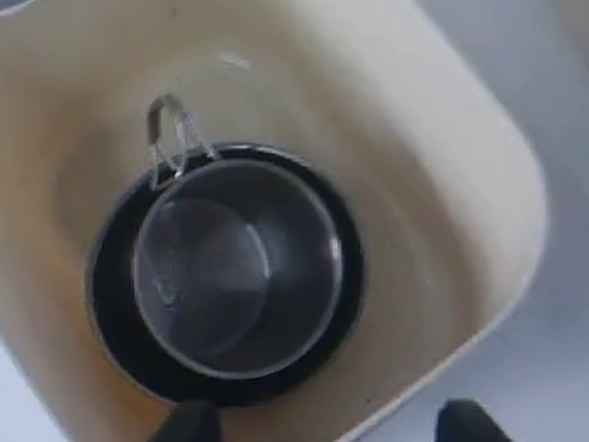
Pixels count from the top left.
Point to a steel bowl, then give the depth in cm.
(117,335), 38 cm
